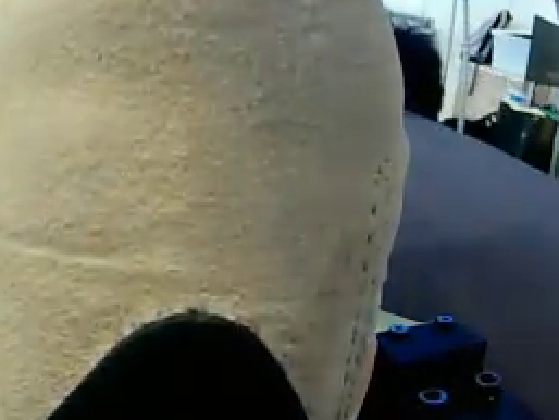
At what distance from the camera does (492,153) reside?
0.452m

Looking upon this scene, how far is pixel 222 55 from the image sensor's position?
5.1 cm

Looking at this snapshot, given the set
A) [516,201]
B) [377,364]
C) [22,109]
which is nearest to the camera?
[22,109]

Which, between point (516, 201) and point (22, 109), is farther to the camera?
point (516, 201)

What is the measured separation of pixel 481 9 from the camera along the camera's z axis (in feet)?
9.141

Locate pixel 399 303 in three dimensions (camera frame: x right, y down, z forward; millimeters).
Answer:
(52, 41, 191)

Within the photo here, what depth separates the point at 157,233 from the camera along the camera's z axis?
51 mm

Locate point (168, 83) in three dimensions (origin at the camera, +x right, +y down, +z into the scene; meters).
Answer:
(-0.012, -0.014, 0.049)

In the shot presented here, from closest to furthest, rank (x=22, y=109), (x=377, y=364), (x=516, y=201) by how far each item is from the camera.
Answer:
1. (x=22, y=109)
2. (x=377, y=364)
3. (x=516, y=201)

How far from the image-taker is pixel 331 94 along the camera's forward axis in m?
0.057

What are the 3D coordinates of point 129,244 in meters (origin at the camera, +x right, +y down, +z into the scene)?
(-0.017, 0.004, 0.050)

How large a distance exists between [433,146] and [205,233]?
41.9cm

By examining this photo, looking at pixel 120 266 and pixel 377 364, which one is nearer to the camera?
pixel 120 266

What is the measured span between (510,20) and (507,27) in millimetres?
47

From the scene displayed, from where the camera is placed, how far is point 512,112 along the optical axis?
2.252 meters

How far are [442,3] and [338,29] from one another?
3.452 m

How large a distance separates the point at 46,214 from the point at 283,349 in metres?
0.034

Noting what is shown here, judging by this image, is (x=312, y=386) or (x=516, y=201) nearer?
(x=312, y=386)

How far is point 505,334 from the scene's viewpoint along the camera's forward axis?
0.178 meters

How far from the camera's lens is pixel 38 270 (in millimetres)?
49

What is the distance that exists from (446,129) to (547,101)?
2.526 m

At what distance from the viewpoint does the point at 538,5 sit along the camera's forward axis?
7.969 ft

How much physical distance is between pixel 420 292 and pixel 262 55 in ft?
0.566
